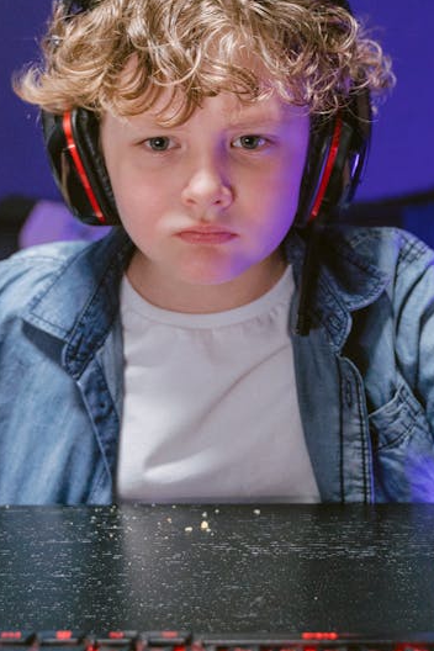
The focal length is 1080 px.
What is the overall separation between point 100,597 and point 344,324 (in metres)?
0.45

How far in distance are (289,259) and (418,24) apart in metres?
1.43

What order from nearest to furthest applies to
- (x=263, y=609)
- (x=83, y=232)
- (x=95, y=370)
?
1. (x=263, y=609)
2. (x=95, y=370)
3. (x=83, y=232)

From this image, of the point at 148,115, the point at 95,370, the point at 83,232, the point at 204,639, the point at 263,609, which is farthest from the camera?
the point at 83,232

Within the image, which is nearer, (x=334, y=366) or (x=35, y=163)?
(x=334, y=366)

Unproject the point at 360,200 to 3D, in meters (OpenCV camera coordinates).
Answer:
(0.33, -0.29, 2.45)

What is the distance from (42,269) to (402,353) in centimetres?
39

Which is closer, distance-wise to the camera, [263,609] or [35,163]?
[263,609]

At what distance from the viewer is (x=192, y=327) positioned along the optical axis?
3.67 feet

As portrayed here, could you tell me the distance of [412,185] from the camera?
96.7 inches

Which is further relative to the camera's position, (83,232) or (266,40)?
(83,232)

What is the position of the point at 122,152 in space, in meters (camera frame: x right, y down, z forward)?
(-0.08, -0.15, 0.92)

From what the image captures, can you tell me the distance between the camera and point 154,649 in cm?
54

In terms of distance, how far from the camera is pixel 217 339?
1.12 metres

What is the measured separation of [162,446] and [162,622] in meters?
0.44

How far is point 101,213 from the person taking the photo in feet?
3.30

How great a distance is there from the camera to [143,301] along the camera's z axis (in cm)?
113

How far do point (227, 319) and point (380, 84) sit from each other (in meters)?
0.29

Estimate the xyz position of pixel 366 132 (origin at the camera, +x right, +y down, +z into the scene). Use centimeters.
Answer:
(14, -18, 98)

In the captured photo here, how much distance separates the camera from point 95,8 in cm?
94

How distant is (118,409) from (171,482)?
0.09 metres

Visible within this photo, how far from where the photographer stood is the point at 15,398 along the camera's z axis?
1.10m

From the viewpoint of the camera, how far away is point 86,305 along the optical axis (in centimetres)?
110
